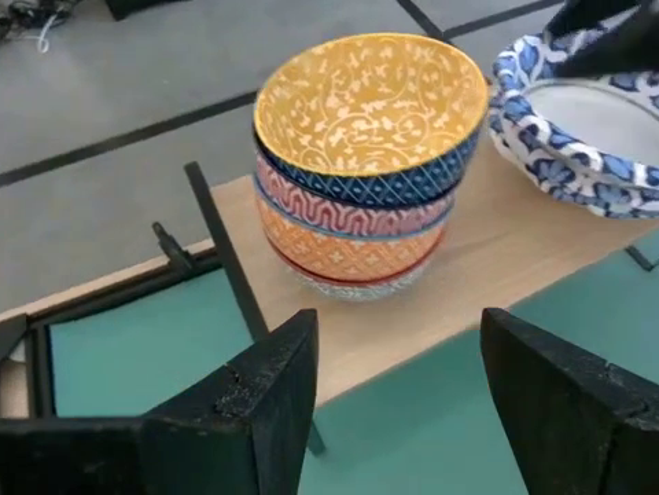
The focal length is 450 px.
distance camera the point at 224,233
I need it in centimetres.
33.4 centimetres from the camera.

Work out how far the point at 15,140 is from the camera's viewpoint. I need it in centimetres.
179.9 centimetres from the camera.

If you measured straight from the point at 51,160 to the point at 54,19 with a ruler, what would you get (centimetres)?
Around 91.9 centimetres.

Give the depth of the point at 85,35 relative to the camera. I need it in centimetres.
Around 212.8 centimetres.

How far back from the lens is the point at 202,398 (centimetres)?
It's about 6.5 centimetres away.

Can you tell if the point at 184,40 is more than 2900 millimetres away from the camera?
no

